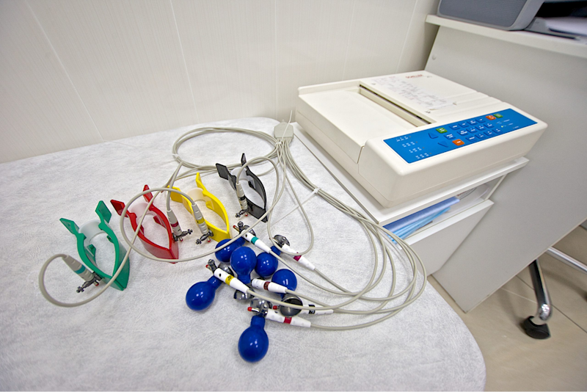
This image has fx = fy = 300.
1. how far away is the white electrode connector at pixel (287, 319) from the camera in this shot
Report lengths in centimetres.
About 35.0 centimetres.
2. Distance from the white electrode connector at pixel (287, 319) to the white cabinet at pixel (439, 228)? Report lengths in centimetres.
About 44.8 centimetres.
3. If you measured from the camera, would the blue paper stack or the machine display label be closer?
The machine display label.
